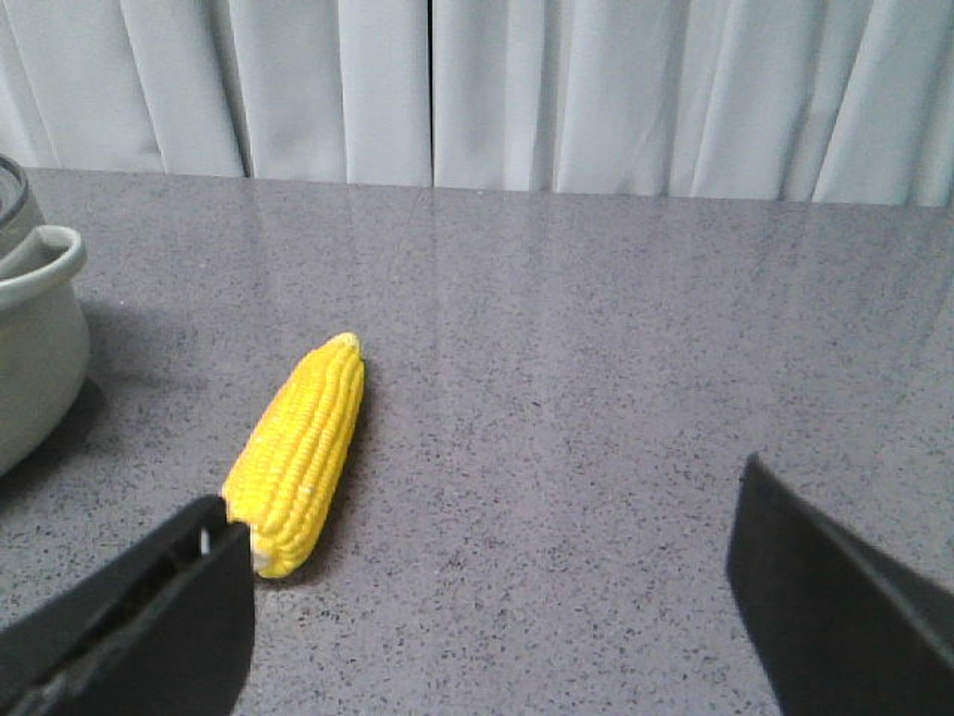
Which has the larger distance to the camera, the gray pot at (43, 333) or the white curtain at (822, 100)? white curtain
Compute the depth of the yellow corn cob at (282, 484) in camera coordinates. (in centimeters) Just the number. 34.1
